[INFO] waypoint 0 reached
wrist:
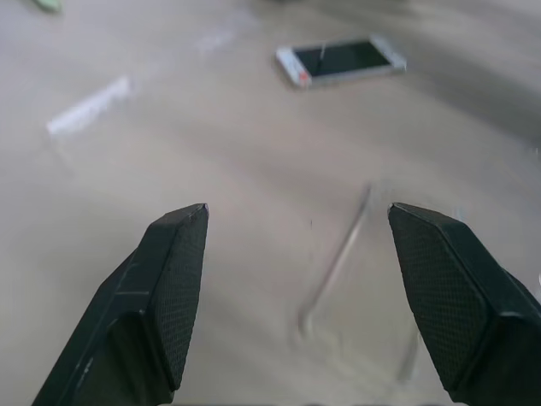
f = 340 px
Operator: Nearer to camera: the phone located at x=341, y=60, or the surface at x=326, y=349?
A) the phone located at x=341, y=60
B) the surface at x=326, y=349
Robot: B
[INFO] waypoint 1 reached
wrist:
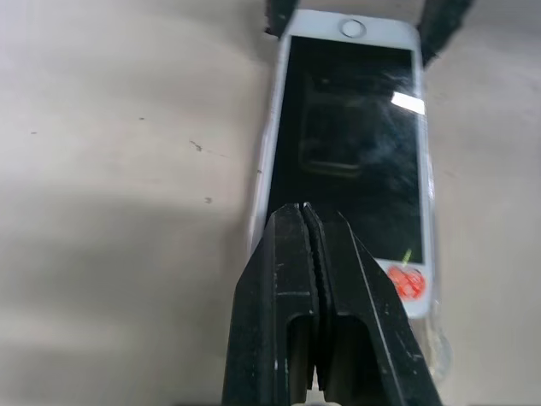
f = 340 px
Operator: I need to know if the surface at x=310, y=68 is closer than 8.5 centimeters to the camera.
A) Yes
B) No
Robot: B
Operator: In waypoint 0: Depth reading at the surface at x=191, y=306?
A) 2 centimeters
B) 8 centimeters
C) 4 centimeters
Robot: B
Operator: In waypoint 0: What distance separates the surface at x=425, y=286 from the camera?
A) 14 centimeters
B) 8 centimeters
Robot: B
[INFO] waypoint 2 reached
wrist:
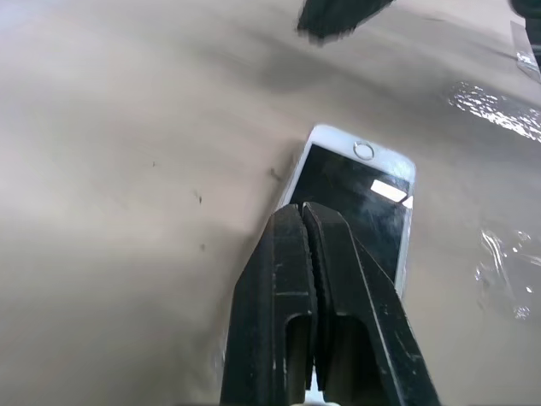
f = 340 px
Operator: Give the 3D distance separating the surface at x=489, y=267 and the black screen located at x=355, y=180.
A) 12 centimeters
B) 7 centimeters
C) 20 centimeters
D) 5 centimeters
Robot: B
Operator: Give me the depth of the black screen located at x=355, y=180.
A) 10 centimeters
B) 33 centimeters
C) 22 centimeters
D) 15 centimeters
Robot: D
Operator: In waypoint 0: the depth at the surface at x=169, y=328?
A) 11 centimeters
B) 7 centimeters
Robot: B
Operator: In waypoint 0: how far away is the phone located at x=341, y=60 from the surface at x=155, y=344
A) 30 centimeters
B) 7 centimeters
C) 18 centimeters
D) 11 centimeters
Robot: A
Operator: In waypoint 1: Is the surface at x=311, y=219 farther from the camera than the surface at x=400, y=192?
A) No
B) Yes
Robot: A
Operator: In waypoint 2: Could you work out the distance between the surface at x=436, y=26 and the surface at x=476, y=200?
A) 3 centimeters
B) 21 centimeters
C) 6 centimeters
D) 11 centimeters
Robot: B
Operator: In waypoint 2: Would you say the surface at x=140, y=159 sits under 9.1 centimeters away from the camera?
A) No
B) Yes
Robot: A
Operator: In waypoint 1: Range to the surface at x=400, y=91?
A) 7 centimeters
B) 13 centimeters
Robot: B
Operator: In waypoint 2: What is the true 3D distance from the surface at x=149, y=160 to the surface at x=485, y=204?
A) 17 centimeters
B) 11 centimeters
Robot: A
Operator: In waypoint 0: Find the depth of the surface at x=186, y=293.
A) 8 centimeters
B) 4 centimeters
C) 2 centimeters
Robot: A
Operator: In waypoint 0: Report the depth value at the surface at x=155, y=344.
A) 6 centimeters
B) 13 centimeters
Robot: A
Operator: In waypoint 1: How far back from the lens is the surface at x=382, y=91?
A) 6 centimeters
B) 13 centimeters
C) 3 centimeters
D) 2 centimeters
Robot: B
